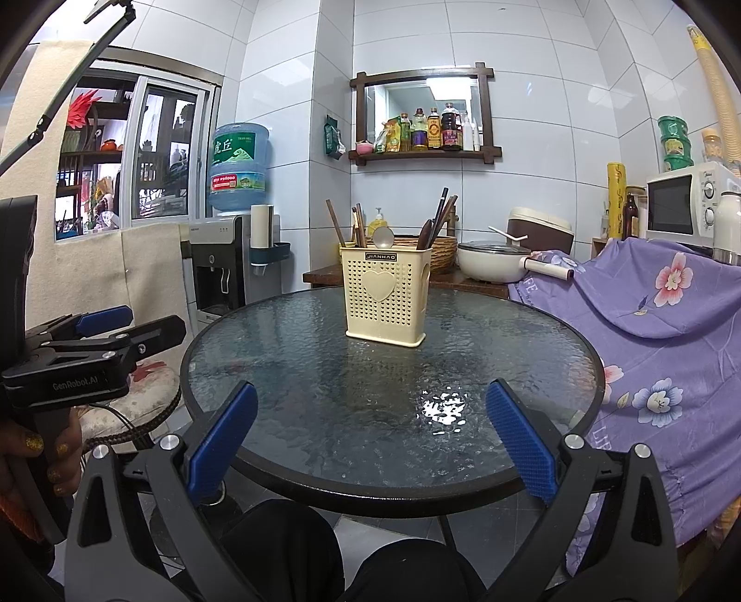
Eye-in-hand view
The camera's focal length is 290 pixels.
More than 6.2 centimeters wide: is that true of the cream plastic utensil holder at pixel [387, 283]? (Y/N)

Y

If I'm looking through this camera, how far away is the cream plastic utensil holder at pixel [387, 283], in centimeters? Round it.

45

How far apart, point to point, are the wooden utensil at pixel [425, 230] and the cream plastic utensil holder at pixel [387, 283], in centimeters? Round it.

10

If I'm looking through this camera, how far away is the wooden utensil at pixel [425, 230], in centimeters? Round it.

41

